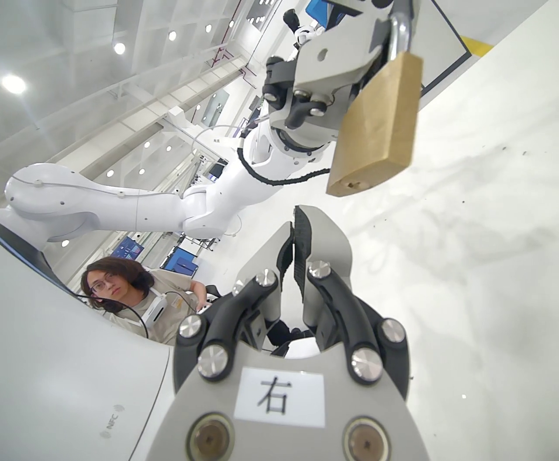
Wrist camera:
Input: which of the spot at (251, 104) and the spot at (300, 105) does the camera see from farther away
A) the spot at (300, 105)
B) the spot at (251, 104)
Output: B
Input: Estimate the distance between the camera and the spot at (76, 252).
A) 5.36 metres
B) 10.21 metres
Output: A
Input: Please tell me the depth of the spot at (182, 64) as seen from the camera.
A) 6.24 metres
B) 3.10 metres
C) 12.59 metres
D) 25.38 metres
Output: A
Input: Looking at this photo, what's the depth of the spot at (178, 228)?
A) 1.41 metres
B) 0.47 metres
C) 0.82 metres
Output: B
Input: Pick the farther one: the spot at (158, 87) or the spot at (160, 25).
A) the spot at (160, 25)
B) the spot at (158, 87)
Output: B
